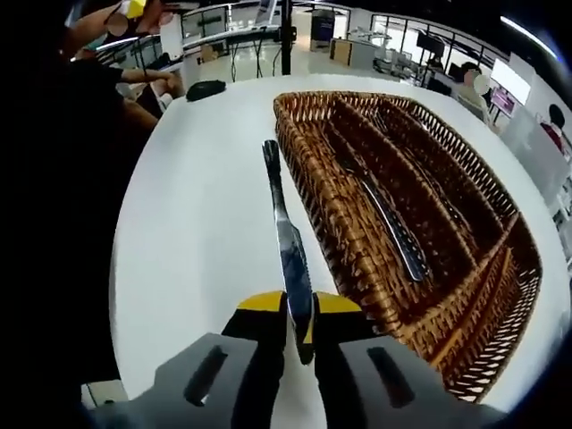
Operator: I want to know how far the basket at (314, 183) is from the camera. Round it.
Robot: I'd estimate 13 centimeters.
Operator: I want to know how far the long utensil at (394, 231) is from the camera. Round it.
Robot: I'd estimate 15 centimeters.
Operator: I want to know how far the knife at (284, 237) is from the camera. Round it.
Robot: I'd estimate 14 centimeters.
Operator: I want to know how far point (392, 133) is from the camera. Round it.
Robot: I'd estimate 23 centimeters.
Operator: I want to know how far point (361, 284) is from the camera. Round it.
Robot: I'd estimate 9 centimeters.
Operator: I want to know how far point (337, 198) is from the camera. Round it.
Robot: I'd estimate 11 centimeters.
